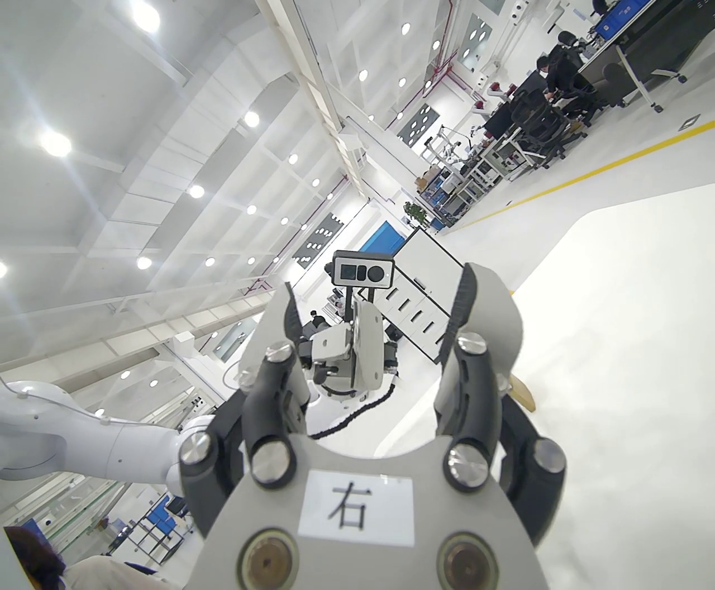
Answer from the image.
**Question:** which is deeper the surface at <392, 57> or the surface at <246, 13>
**Answer:** The surface at <392, 57>

**Question:** Estimate the camera's range to the surface at <522, 169>. (in meters)
**Answer:** 4.48 meters

**Question:** Judging from the image, how far is the surface at <392, 57> from the surface at <246, 13>, in meters?
**Answer:** 2.87 meters

